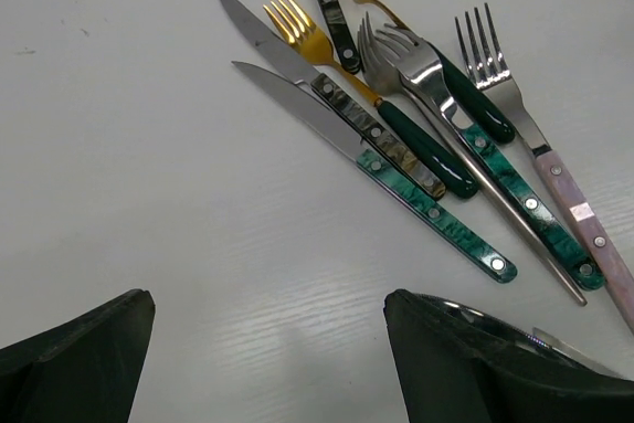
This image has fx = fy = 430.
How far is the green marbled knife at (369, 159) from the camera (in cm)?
28.1
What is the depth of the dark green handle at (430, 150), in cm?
26.9
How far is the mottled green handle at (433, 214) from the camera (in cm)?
25.2
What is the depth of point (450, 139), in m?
0.263
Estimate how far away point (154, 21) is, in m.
0.334
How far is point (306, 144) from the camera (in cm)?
28.8
